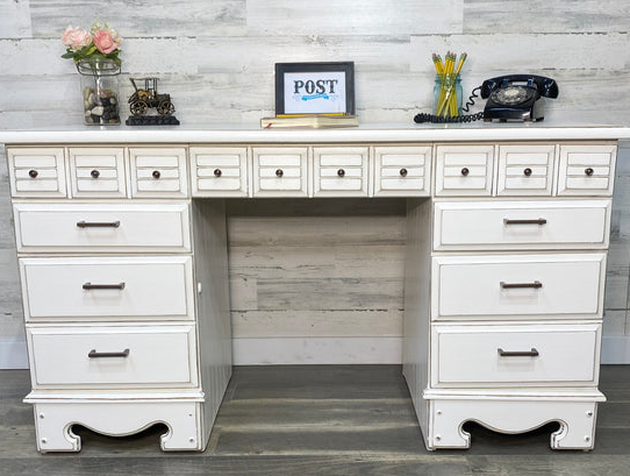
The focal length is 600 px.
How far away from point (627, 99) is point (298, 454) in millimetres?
1796

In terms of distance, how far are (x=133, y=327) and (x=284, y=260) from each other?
79 cm

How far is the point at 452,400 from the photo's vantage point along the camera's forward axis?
1.86 meters

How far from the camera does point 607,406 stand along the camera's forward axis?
7.18 feet

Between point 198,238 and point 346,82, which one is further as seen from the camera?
point 346,82

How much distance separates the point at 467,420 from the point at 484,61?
1317 millimetres

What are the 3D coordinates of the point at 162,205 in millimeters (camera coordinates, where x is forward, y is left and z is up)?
(1775, 447, 95)

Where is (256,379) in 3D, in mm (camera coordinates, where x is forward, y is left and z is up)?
(2418, 235, -568)

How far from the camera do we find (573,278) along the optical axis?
70.4 inches

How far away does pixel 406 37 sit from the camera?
7.50 feet

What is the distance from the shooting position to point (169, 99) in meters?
2.29

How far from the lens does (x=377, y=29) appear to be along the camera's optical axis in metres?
2.28

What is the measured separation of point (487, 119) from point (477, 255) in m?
0.58

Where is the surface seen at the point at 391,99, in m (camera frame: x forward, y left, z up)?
(2.33, -0.29, 0.53)

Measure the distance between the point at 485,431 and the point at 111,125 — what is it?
5.56 feet

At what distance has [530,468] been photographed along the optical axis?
1.81 meters

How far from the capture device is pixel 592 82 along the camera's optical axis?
2.31 metres

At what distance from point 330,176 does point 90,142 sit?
0.69 meters

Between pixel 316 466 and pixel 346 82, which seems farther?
pixel 346 82

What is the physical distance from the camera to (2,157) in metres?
2.40

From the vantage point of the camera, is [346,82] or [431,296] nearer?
[431,296]
